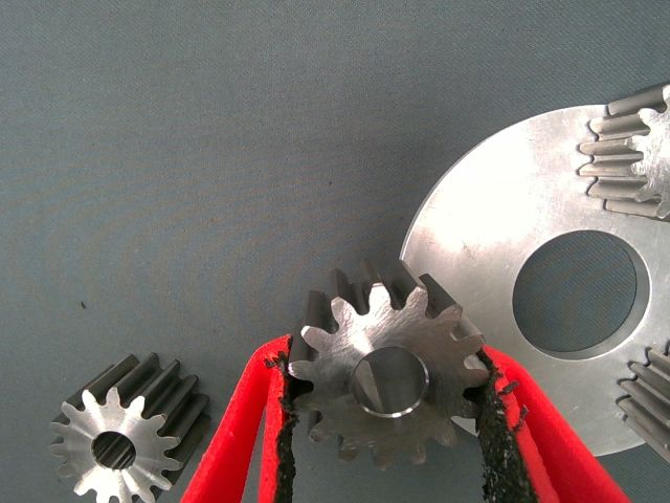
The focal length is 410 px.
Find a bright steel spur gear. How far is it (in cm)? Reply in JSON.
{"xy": [429, 345], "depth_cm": 8.1}
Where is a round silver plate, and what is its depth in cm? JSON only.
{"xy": [513, 196], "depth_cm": 14.9}
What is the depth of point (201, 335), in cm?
17.4
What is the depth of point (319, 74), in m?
0.150
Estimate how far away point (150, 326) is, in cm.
17.4
